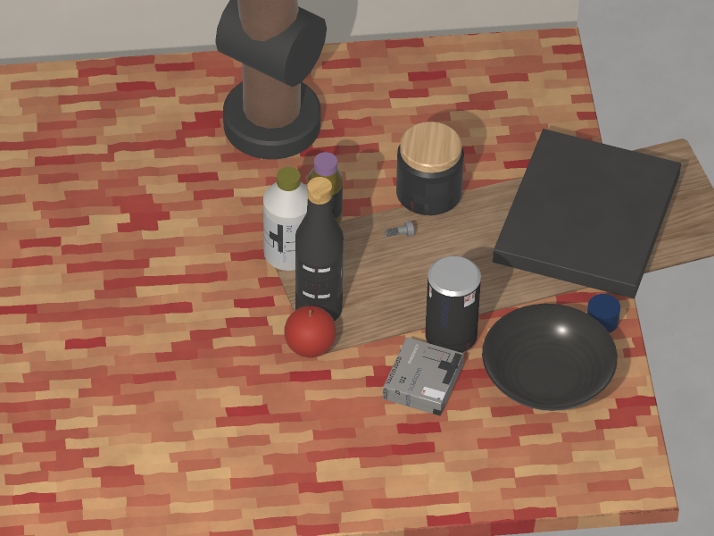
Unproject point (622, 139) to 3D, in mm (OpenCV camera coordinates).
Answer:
(429, -207, 5313)

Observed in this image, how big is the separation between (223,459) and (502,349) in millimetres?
384

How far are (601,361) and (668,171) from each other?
332mm

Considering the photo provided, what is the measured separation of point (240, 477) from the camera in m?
4.027

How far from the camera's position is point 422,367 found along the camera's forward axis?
4.112 meters

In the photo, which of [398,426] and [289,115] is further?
[289,115]

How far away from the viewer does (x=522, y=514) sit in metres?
3.996

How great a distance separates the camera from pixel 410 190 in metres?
4.276

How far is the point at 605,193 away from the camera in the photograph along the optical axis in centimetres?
430.2

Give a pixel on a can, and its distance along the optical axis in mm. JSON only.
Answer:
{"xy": [452, 304], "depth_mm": 4075}

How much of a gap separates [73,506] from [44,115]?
2.150 ft

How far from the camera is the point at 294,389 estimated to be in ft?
13.514

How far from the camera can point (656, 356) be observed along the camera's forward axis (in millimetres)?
5018

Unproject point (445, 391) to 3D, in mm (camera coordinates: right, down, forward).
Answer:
(110, 154, 4087)

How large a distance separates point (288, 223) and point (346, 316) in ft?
0.461

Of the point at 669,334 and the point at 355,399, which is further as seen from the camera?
the point at 669,334

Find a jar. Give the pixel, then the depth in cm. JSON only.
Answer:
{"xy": [429, 169], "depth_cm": 423.7}

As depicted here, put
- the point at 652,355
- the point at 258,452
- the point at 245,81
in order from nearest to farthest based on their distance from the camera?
the point at 258,452 < the point at 245,81 < the point at 652,355

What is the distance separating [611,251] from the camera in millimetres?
4236
